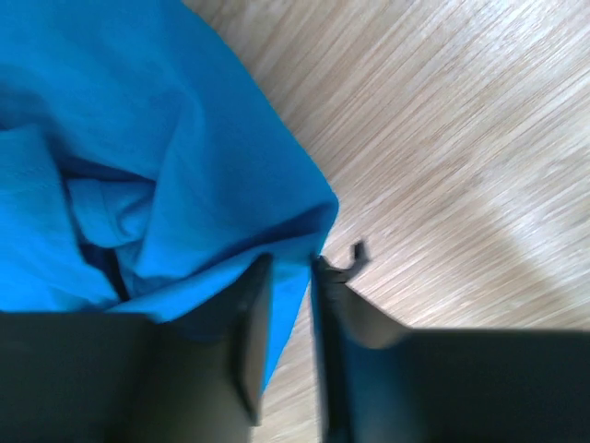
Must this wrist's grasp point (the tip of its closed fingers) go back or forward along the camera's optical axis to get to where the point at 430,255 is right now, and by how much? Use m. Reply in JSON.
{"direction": "forward", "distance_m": 0.025}

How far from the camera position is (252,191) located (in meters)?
0.14

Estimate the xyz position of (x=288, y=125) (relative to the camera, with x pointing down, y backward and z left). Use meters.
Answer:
(-0.036, -0.136, 0.003)

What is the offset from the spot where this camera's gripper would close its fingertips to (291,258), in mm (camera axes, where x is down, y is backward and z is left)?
(-2, -5, -1)

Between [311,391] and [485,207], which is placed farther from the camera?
[311,391]

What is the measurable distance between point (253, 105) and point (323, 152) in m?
0.04

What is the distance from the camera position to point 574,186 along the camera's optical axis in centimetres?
14.7

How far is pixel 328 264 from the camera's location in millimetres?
136

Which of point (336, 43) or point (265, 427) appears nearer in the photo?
point (336, 43)

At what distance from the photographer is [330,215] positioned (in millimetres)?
143

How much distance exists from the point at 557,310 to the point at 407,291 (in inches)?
3.35

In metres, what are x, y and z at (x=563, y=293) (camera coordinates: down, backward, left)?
(0.038, -0.188, -0.141)

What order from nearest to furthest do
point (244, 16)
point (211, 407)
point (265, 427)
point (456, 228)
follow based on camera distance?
1. point (211, 407)
2. point (244, 16)
3. point (456, 228)
4. point (265, 427)

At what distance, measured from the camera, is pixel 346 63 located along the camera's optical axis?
121mm

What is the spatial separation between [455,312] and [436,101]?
0.12 meters

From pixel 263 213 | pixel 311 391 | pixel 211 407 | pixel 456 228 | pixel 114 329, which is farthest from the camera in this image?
pixel 311 391

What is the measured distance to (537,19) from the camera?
11.1cm

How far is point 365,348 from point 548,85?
12.6 cm

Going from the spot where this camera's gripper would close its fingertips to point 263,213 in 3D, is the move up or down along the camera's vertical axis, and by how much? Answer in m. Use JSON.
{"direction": "up", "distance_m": 0.021}

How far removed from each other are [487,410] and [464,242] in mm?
153

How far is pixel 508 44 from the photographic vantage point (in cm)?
11.5

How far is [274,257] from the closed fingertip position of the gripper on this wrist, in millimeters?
7

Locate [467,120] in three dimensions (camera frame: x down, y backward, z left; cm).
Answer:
(-3.7, -13.2, -6.3)

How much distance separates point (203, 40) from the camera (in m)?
0.11

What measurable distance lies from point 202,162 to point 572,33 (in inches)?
5.04

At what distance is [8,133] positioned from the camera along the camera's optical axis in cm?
11.6

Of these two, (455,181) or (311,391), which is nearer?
(455,181)
